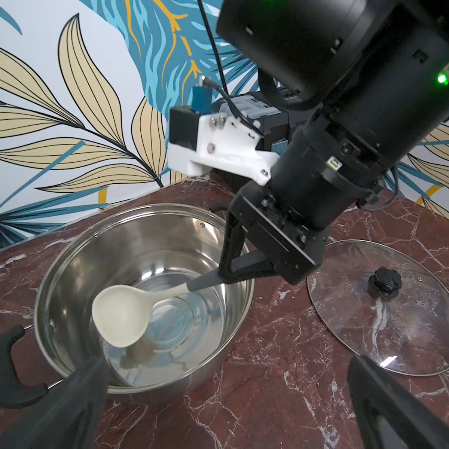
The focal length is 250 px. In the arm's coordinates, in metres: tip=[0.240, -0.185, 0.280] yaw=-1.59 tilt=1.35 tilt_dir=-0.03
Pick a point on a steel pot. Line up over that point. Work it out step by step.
Steel pot: pixel (156, 245)
Going straight down, the gripper lands: below the picture
Offset right in the picture: about -0.112 m
Offset up in the picture: about 0.269 m
Picture right, in the arm's axes = (cos(yaw), sin(yaw)) = (cos(-1.59), sin(-1.59)) = (-0.019, -1.000)
Picture up, in the arm's axes = (-sin(yaw), cos(yaw)) = (1.000, -0.019)
Move = offset right * picture right + offset up * picture up = -0.112 * (-0.019, -1.000) + 0.269 * (1.000, -0.019) = (0.271, 0.107) m
New position = tip + move = (0.240, -0.185) + (0.271, 0.107) = (0.511, -0.078) m
Length of the move = sqrt(0.271^2 + 0.107^2) = 0.291 m
Already lined up (within 0.02 m)? 0.291 >= 0.02, so no
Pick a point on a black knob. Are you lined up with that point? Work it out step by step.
Black knob: pixel (385, 281)
Going straight down, the gripper lands: below the picture
Offset right in the picture: about 0.265 m
Offset up in the picture: about 0.213 m
Picture right, in the arm's axes = (cos(yaw), sin(yaw)) = (cos(-1.59), sin(-1.59)) = (-0.019, -1.000)
Picture up, in the arm's axes = (-sin(yaw), cos(yaw)) = (1.000, -0.019)
Move = offset right * picture right + offset up * picture up = 0.265 * (-0.019, -1.000) + 0.213 * (1.000, -0.019) = (0.208, -0.269) m
New position = tip + move = (0.240, -0.185) + (0.208, -0.269) = (0.448, -0.454) m
Length of the move = sqrt(0.208^2 + (-0.269)^2) = 0.340 m
Lined up (within 0.02 m)? 0.340 >= 0.02, so no
